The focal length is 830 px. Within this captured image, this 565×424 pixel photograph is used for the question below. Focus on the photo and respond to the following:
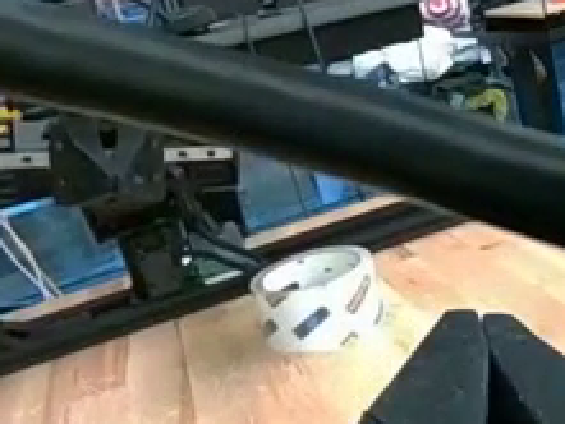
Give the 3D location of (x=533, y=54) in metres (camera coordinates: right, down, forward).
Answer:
(0.836, -0.524, 2.657)

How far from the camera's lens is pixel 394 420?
0.073m

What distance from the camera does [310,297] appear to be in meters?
0.601

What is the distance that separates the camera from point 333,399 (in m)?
0.531

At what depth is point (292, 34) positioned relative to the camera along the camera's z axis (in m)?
1.051

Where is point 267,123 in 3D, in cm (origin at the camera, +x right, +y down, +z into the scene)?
(-0.1, -0.6, 5.8)

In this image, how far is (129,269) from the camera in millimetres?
766

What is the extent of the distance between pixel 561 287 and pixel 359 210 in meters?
0.332

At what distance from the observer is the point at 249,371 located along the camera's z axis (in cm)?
61.1

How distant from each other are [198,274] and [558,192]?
2.435 ft

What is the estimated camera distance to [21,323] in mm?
804

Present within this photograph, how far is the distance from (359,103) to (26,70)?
2.3 centimetres

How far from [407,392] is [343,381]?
18.91 inches

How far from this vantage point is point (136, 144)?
558 millimetres

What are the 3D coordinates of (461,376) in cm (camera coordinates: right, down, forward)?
(1.8, 1.7, 8.2)

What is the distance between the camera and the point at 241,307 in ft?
2.412

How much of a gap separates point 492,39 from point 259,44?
5.682ft

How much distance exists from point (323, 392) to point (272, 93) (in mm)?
506
